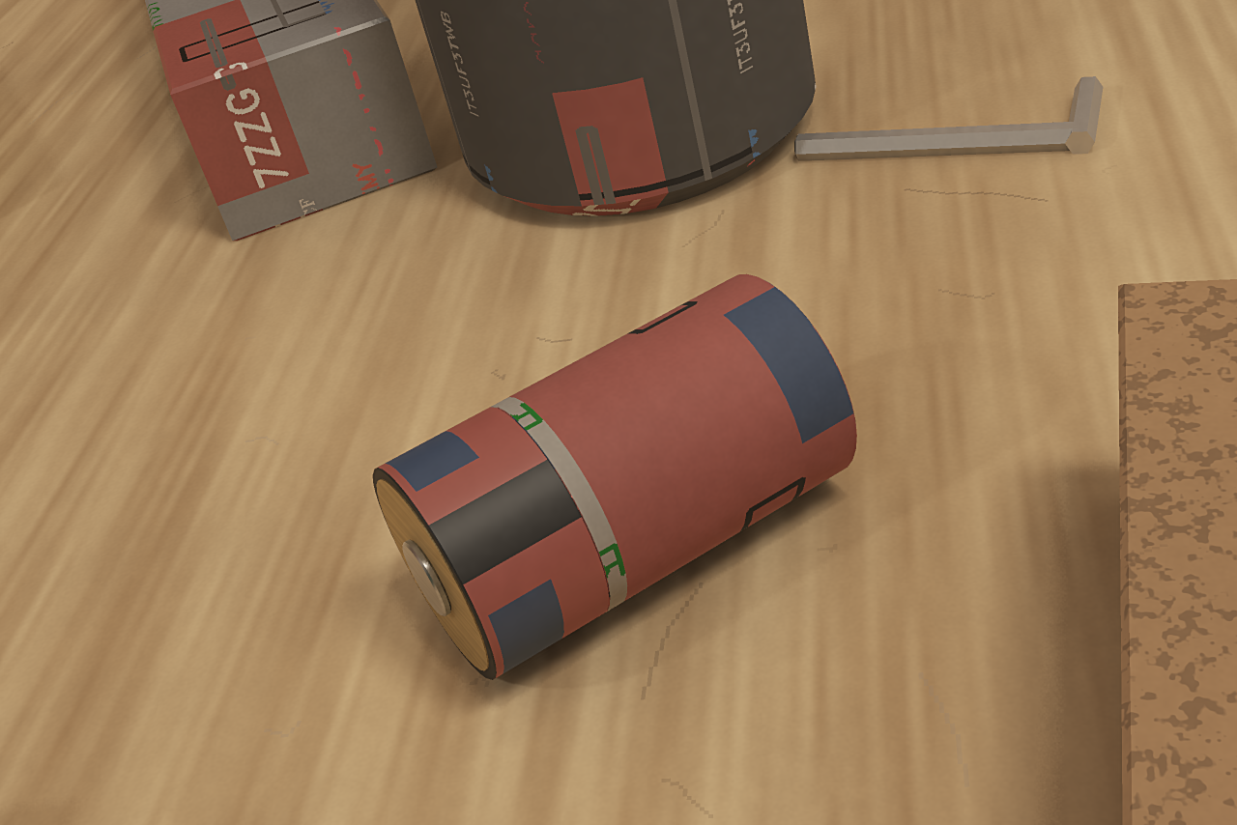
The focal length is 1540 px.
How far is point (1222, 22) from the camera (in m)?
0.321
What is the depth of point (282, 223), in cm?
33.9
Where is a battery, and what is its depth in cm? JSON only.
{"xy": [617, 469], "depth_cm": 20.2}
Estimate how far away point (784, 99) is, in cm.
30.6
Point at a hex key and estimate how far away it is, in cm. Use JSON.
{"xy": [964, 137], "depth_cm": 29.8}
